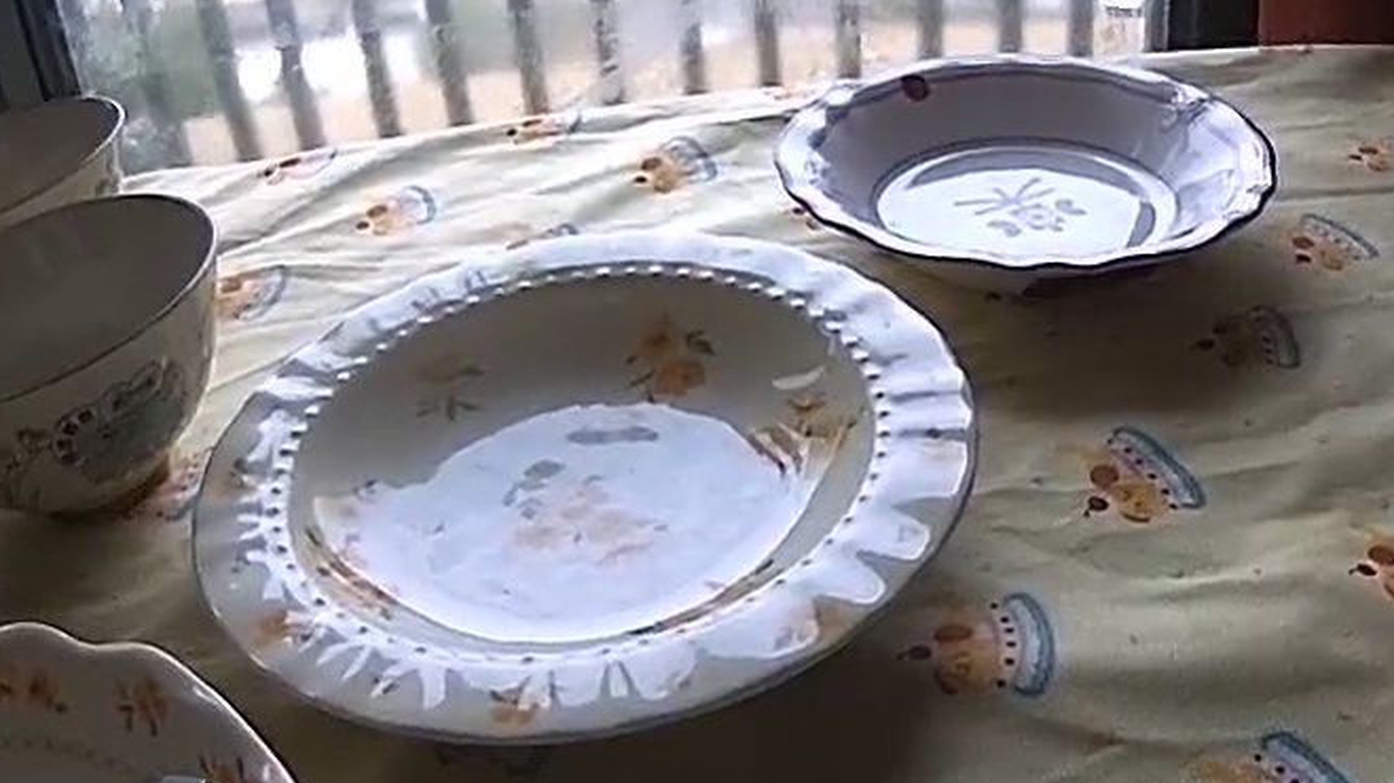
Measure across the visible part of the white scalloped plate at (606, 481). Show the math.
Real span ≈ 20.2 cm
Edge pixels: (206, 595), (961, 373)
Apparent span = √((961 - 206)² + (595 - 373)²) = 787 px
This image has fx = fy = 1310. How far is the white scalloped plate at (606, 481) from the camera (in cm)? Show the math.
Distance from the camera = focal length · real span / apparent span = 1310 · 20.2 / 787 = 33.6 cm
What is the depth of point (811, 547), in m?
0.313
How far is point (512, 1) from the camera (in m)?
0.749
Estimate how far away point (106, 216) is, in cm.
39.4
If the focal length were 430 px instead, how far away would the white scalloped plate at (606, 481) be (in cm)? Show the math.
Distance from the camera = focal length · real span / apparent span = 430 · 20.2 / 787 = 11.0 cm
